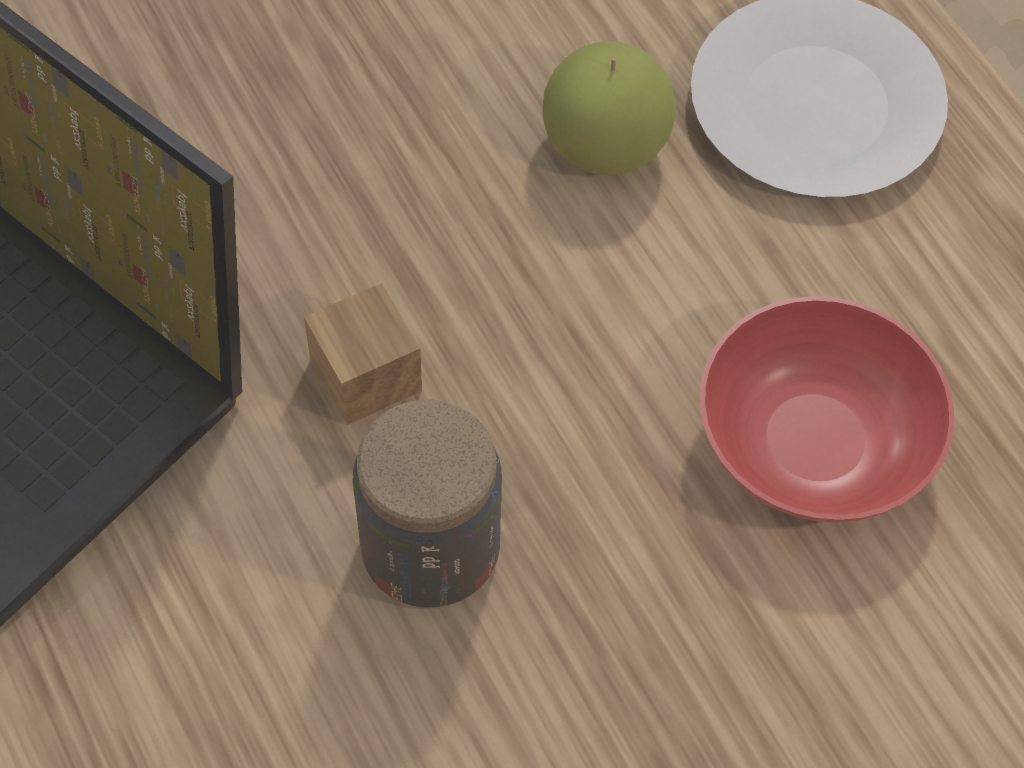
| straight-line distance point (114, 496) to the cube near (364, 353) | 6.4 inches. |
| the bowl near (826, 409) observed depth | 45.3 inches. |
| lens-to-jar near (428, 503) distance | 39.3 inches. |
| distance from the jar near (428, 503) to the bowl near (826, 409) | 11.0 inches. |
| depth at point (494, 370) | 45.9 inches. |
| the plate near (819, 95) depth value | 49.9 inches. |
